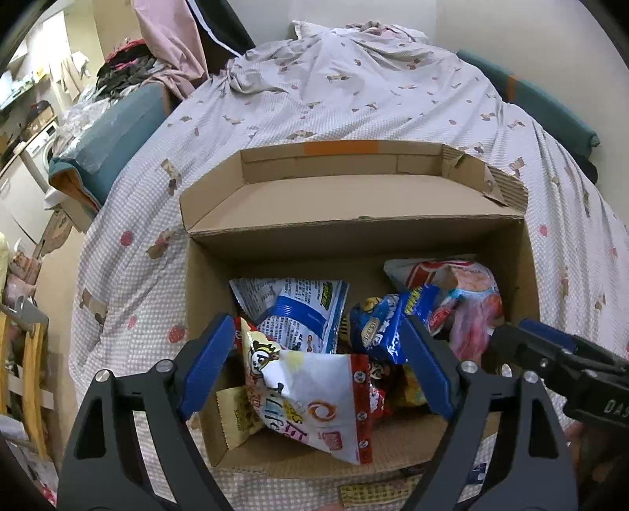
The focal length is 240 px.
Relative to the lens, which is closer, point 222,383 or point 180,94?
point 222,383

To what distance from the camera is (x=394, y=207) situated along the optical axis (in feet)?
0.555

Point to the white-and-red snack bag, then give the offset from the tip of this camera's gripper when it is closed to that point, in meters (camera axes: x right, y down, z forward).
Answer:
(311, 397), offset (-0.002, 0.044, -0.016)

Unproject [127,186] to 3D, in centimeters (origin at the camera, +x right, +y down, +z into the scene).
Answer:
(-32.0, -11.3, 31.0)

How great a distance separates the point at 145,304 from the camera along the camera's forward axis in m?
0.269

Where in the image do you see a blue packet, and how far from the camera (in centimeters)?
(389, 326), 16.0 centimeters

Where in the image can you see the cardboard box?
[354, 240]

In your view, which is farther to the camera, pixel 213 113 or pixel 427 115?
pixel 213 113

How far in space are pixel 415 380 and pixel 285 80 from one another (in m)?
0.898

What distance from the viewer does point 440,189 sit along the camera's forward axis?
0.222 meters

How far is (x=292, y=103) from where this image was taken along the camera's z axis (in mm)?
559

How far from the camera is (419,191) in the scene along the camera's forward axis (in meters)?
0.213

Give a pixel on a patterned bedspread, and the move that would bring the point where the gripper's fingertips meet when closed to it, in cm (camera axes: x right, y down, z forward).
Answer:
(354, 98), offset (11.0, -47.4, 45.7)

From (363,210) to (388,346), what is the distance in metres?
0.096

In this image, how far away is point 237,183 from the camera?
27.5 cm

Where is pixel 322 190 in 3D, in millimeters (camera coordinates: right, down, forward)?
(6, -60, 230)

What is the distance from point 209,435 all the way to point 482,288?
0.247 m

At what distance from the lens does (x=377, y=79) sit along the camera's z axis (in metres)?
0.670

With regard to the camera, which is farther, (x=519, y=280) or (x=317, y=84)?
(x=317, y=84)

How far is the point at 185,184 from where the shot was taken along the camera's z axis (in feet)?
1.176

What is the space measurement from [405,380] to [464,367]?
12.9 centimetres
